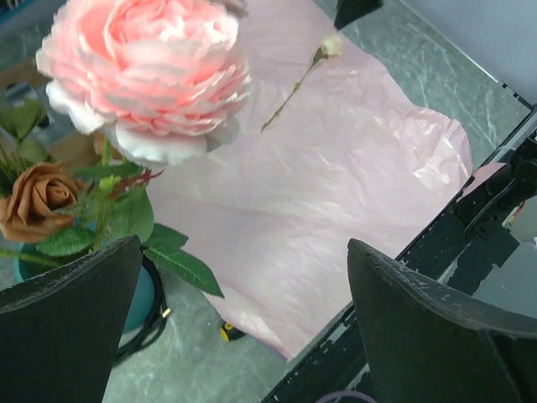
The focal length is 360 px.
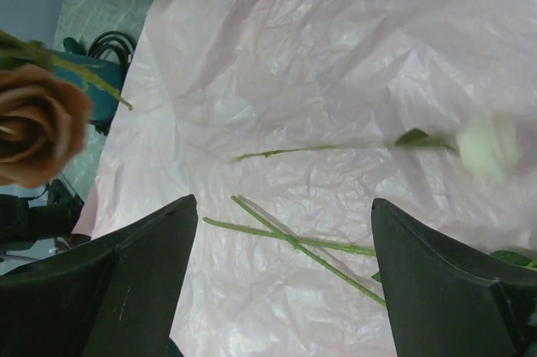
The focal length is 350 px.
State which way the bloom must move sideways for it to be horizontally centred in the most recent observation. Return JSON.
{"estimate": "right"}
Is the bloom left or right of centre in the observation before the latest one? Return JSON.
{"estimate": "left"}
